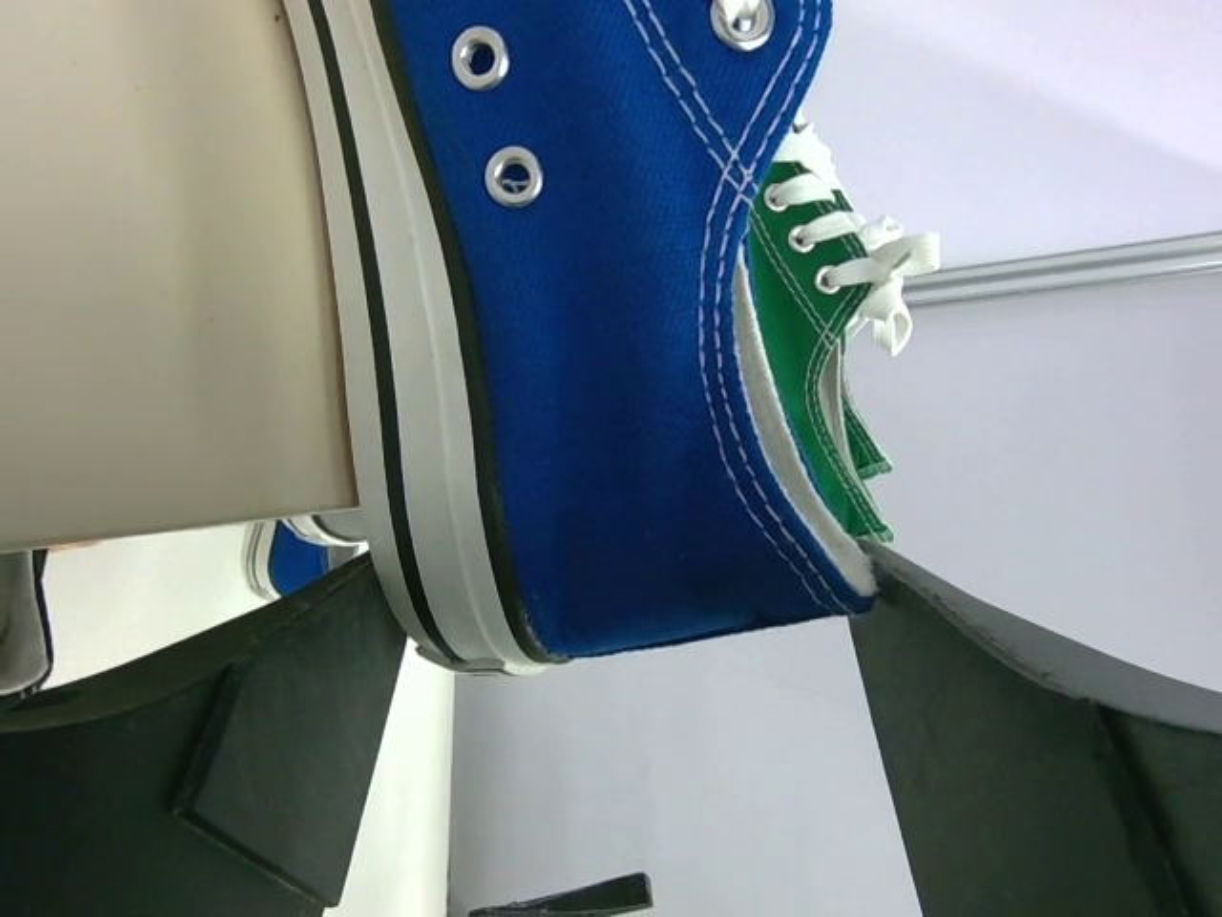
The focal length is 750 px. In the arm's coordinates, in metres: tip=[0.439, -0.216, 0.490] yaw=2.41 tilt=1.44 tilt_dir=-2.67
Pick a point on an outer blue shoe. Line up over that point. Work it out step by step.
Outer blue shoe: at (541, 170)
Where the gripper would land: (56, 594)
Gap right in the image ≈ -0.062 m, after correcting for the viewing angle (in raw pixels, the point is right of the landing spot)
Gap up in the image ≈ 0.042 m
Image right, in the arm's axes = (cos(yaw), sin(yaw)) = (cos(2.41), sin(2.41)) = (-0.744, 0.668)
Image up, in the arm's axes = (-sin(yaw), cos(yaw)) = (-0.668, -0.744)
Move = gap right * image right + gap up * image up = -0.062 * (-0.744, 0.668) + 0.042 * (-0.668, -0.744) = (0.018, -0.073) m
New position = tip + move = (0.439, -0.216) + (0.018, -0.073) = (0.457, -0.289) m
Distance to move = sqrt(0.018^2 + (-0.073)^2) = 0.075 m
Lined up before moving (within 0.02 m)? 0.075 >= 0.02, so no
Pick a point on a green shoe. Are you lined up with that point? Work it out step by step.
Green shoe: at (829, 268)
Where the gripper would land: (56, 594)
Gap right in the image ≈ 0.100 m
Gap up in the image ≈ 0.116 m
Image right, in the arm's axes = (cos(yaw), sin(yaw)) = (cos(2.41), sin(2.41)) = (-0.744, 0.668)
Image up, in the arm's axes = (-sin(yaw), cos(yaw)) = (-0.668, -0.744)
Move = gap right * image right + gap up * image up = 0.100 * (-0.744, 0.668) + 0.116 * (-0.668, -0.744) = (-0.152, -0.020) m
New position = tip + move = (0.439, -0.216) + (-0.152, -0.020) = (0.287, -0.236) m
Distance to move = sqrt((-0.152)^2 + (-0.020)^2) = 0.153 m
Lined up (within 0.02 m)? 0.153 >= 0.02, so no
